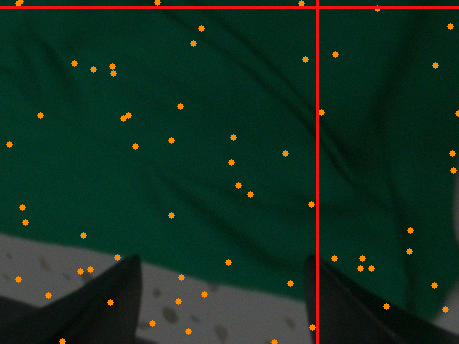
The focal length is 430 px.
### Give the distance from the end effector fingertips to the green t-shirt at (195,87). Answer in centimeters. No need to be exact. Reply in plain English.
Measured from the fingertips, the green t-shirt at (195,87) is 10 centimetres away.

